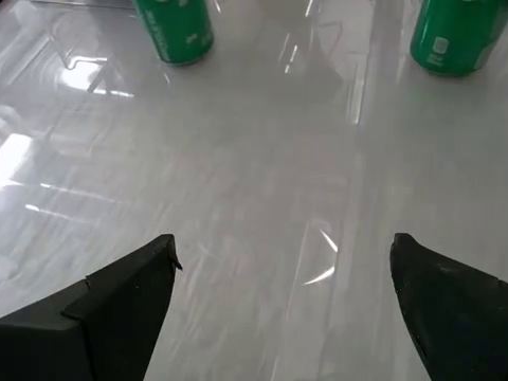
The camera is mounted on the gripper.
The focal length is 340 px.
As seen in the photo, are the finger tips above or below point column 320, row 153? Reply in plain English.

In the photo, the finger tips are below point column 320, row 153.

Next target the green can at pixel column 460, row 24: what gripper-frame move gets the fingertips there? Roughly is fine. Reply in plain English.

Roughly 148 millimetres right, 88 millimetres up and 191 millimetres forward.

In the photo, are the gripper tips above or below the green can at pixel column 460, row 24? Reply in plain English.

In the photo, the gripper tips are below the green can at pixel column 460, row 24.

